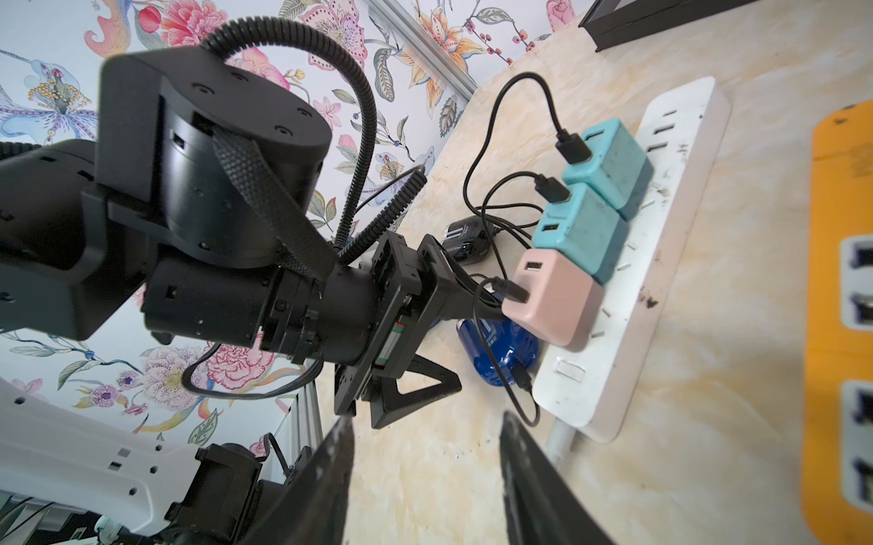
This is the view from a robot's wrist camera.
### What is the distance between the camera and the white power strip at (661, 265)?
17.5 centimeters

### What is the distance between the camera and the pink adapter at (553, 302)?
16.2 centimeters

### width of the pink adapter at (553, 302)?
5.2 centimeters

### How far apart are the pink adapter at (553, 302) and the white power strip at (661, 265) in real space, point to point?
7.1 centimeters

